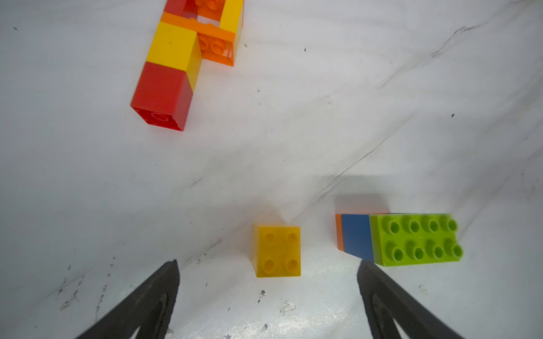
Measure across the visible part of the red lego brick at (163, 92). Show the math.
True size ≈ 4.8 cm
Edge pixels: (155, 125), (170, 67)
Size in pixels = √((170 - 155)² + (125 - 67)²) = 60 px
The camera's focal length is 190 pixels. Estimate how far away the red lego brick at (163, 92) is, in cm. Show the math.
Distance = focal length × true size / size in pixels = 190 × 4.8 / 60 = 15.2 cm
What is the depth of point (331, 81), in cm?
21.9
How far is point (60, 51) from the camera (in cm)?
17.1
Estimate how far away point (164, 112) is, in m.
0.15
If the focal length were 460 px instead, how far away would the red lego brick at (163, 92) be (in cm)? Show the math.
Distance = focal length × true size / size in pixels = 460 × 4.8 / 60 = 36.8 cm
